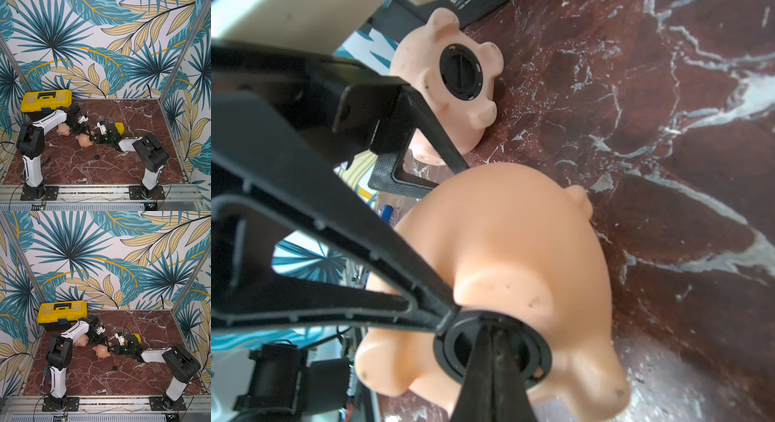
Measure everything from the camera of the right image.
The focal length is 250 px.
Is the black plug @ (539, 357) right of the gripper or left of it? right
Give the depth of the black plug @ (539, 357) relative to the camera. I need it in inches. 3.3 inches
